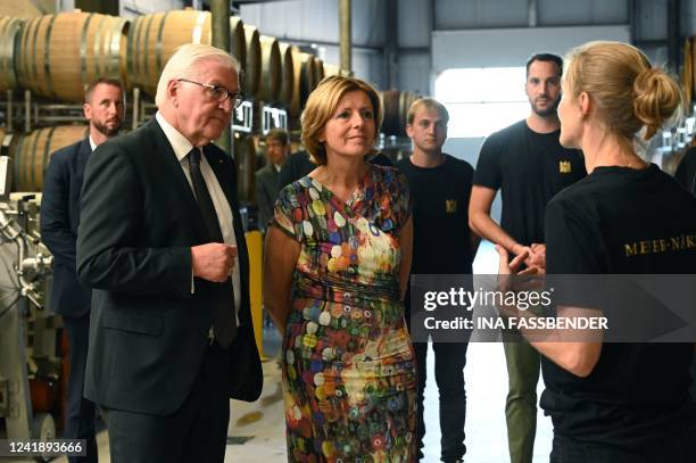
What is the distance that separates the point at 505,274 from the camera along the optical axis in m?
2.27

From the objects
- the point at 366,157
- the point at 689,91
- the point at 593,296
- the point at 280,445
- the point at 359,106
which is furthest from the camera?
the point at 689,91

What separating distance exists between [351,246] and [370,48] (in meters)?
21.5

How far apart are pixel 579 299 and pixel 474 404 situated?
181 inches

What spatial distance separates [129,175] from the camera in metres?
2.46

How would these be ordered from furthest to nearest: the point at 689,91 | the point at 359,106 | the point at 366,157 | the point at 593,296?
the point at 689,91
the point at 366,157
the point at 359,106
the point at 593,296

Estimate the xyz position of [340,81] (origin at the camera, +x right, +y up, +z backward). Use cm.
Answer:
(-2, 45, -305)

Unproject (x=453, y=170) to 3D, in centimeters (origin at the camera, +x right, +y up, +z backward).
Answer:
(48, 28, -466)

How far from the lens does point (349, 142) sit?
2.99 m

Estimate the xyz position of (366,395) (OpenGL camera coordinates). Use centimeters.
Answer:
(5, -46, -286)

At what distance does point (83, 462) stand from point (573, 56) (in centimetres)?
283

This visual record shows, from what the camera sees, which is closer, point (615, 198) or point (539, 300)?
point (615, 198)

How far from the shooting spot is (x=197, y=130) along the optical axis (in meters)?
2.59

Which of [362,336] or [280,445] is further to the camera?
[280,445]

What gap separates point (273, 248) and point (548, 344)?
120cm

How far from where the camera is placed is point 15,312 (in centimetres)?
492

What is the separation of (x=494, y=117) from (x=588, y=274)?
22.5 meters

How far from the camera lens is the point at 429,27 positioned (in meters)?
23.8

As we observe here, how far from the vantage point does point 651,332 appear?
1951 millimetres

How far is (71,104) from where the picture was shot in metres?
8.52

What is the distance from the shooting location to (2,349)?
4891 millimetres

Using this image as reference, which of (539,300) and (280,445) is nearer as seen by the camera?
(539,300)

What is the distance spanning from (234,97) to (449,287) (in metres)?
2.13
